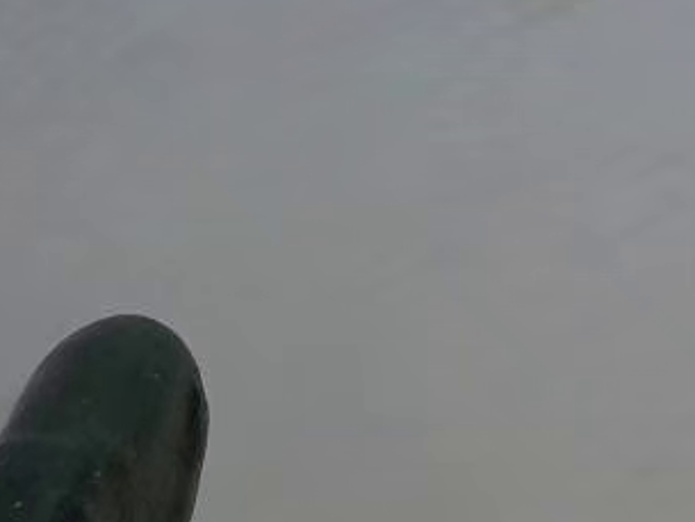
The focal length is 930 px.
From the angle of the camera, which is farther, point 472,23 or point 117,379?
point 472,23

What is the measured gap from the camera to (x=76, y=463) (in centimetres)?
7.2

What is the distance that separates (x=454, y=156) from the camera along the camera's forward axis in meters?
0.398

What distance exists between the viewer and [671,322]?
0.464m

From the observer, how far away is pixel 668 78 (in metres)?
0.416

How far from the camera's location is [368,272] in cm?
40.4

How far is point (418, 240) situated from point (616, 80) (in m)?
0.113

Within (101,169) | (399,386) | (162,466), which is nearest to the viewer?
(162,466)

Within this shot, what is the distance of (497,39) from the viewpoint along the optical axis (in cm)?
38.7

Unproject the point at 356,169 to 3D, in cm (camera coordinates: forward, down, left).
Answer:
(38.7, -3.7, -0.4)

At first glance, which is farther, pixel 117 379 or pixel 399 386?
pixel 399 386

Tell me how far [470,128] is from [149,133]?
131 mm

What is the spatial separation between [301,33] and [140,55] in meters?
0.060

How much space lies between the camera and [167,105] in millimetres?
360

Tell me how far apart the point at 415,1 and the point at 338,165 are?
7.1cm

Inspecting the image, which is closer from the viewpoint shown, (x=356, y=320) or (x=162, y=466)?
(x=162, y=466)

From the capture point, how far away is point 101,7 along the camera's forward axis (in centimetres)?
34.4

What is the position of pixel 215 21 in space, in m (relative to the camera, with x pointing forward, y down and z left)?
(0.355, -0.087, 0.048)

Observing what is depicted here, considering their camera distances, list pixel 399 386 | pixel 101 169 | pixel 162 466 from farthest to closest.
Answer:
1. pixel 399 386
2. pixel 101 169
3. pixel 162 466

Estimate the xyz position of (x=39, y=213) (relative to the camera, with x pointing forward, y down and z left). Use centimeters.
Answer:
(36.0, -1.7, 11.4)

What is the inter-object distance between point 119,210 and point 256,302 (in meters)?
0.066

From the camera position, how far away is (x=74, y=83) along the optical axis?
1.146 ft

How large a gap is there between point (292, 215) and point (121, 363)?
0.297m
